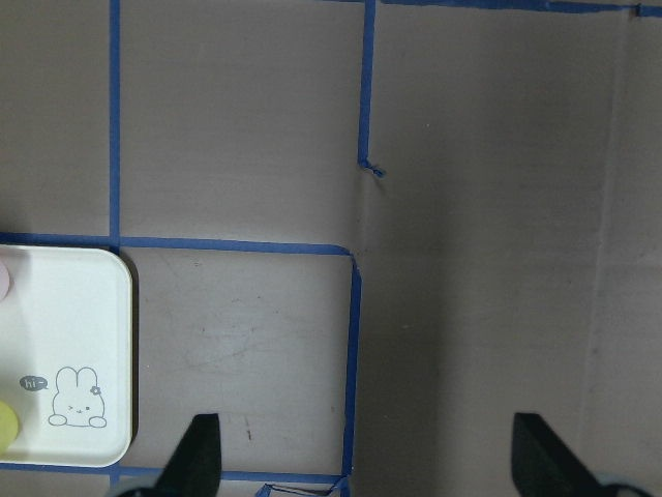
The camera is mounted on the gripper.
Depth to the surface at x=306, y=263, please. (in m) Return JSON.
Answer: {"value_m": 0.475}
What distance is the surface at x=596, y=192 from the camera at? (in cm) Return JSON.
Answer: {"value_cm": 46.9}
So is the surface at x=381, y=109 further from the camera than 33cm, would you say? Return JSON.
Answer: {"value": true}
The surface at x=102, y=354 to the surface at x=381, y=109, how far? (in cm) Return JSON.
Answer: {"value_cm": 36.7}
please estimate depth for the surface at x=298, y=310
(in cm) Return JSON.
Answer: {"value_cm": 48.0}
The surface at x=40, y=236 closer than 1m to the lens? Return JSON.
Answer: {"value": true}
